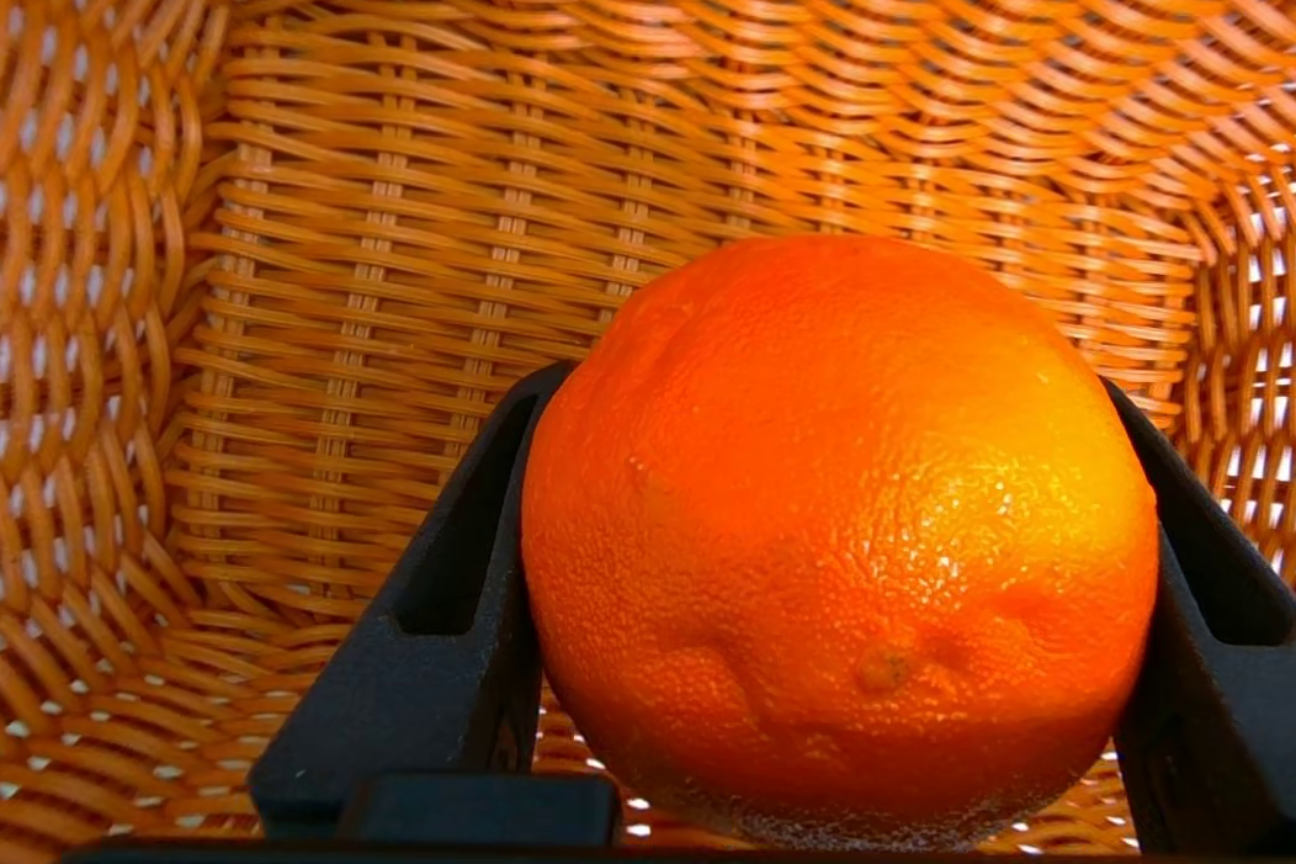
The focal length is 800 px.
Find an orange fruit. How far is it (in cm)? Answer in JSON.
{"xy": [844, 529], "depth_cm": 6.8}
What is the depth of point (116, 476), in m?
0.142
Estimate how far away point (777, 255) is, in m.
0.084
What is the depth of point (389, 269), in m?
0.159
